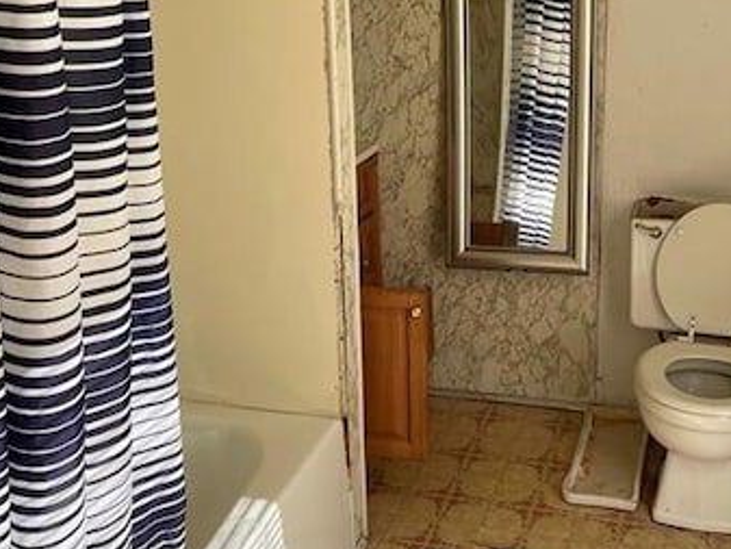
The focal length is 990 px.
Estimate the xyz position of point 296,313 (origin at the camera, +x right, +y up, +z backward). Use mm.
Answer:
(-159, -89, -2289)

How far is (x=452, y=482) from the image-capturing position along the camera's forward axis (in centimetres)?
279

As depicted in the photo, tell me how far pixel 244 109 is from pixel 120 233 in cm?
94

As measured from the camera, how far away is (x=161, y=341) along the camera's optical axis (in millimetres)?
1482

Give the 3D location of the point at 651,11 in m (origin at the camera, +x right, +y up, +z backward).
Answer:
(0.80, 0.73, -2.68)

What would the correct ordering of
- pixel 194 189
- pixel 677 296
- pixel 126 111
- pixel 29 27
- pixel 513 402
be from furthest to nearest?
1. pixel 513 402
2. pixel 677 296
3. pixel 194 189
4. pixel 126 111
5. pixel 29 27

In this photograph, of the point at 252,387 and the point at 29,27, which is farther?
the point at 252,387

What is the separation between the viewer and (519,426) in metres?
3.08

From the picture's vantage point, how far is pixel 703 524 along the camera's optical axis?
252 cm

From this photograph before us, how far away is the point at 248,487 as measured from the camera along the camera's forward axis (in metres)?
2.06

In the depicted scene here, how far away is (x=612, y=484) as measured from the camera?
272 cm

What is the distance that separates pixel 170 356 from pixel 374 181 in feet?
5.05

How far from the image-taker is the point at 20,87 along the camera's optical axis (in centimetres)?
108

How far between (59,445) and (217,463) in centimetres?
108

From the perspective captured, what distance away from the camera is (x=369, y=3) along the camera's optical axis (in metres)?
2.94

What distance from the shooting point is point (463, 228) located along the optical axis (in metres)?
3.05

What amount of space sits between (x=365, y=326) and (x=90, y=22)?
1401 millimetres

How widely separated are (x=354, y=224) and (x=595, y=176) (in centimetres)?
97

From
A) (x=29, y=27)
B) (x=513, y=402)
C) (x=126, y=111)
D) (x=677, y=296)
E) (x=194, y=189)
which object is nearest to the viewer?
(x=29, y=27)

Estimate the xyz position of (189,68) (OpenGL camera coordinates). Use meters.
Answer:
(-0.39, 0.46, -2.20)

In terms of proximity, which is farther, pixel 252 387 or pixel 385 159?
pixel 385 159

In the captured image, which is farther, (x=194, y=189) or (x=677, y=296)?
(x=677, y=296)

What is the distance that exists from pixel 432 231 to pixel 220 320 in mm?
959
